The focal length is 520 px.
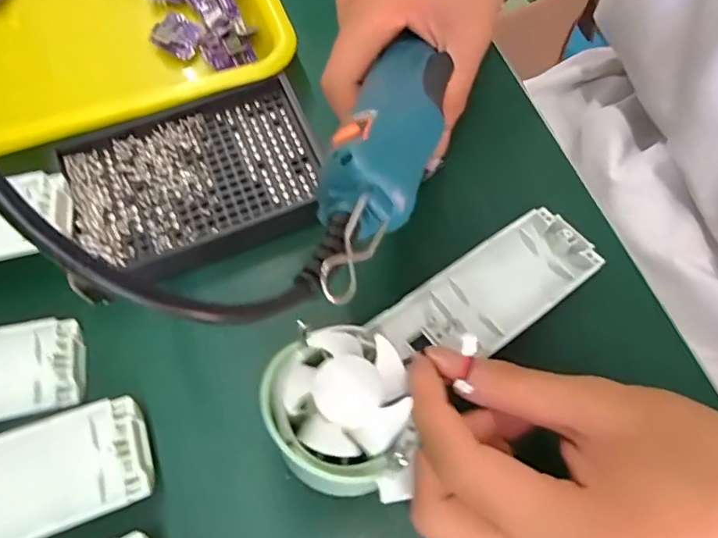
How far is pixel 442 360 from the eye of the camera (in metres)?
0.206

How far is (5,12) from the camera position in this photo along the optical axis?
1.094ft

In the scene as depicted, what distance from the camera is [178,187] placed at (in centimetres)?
27.5

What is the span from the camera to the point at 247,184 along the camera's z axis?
0.914 ft

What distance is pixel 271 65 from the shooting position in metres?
0.294

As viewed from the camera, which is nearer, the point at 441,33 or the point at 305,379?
the point at 305,379

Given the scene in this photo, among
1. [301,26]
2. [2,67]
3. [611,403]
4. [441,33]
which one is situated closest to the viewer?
[611,403]

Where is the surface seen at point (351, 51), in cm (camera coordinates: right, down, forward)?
(-0.4, -10.0, 23.4)

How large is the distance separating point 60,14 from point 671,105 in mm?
400

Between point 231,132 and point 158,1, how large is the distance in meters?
0.128

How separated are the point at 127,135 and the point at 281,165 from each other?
89 mm

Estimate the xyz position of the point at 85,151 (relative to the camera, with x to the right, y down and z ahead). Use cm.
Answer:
(-15.2, -6.6, 28.1)

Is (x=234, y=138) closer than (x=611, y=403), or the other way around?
(x=611, y=403)

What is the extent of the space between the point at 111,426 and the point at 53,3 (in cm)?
29.7

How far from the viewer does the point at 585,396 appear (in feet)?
0.632

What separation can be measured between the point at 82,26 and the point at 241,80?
15.8 centimetres

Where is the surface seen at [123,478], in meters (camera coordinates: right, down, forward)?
(-0.096, 0.084, 0.213)

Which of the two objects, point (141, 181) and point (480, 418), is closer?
point (480, 418)

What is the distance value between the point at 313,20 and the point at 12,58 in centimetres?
32.7

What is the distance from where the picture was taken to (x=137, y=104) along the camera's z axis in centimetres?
28.1

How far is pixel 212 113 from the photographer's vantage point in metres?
0.294

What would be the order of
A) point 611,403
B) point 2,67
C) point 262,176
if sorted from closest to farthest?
1. point 611,403
2. point 262,176
3. point 2,67

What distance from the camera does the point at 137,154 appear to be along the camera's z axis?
28.2cm
